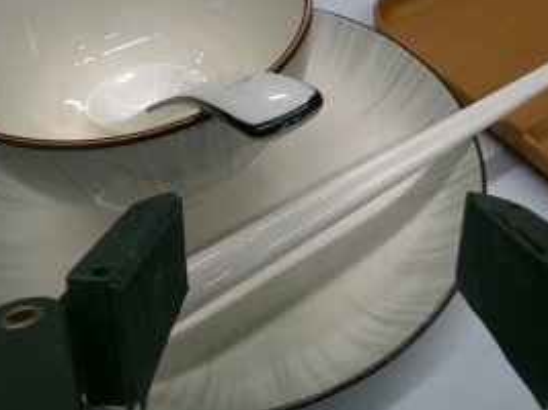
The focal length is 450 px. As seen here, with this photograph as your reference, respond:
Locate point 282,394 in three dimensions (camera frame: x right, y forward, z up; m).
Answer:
(0.002, 0.113, -0.048)

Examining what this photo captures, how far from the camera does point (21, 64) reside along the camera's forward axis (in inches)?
5.87

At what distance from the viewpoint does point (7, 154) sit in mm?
106

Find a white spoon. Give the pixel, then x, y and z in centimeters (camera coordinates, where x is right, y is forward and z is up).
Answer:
(243,99), at (-0.6, 8.6, 2.0)

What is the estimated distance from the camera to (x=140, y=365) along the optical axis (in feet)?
0.24

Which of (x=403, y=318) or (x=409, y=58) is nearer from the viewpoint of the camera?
(x=403, y=318)

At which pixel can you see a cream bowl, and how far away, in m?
(97, 44), 0.169 m

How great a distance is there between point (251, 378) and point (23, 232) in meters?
0.10

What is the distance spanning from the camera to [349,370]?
11.5 centimetres

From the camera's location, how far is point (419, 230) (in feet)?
0.50

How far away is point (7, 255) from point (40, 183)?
0.05 m

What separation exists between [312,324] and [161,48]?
0.404 feet

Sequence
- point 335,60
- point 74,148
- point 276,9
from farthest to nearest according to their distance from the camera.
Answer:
point 335,60 → point 276,9 → point 74,148

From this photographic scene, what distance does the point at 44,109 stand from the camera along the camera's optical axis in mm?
151

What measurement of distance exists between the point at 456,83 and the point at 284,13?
0.337 feet

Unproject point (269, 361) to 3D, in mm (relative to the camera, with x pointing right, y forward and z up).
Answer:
(-1, 133, -47)

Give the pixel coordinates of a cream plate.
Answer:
(335, 329)

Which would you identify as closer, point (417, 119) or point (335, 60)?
point (417, 119)

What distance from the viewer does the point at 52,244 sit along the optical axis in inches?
6.31

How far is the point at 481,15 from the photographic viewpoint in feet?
0.78
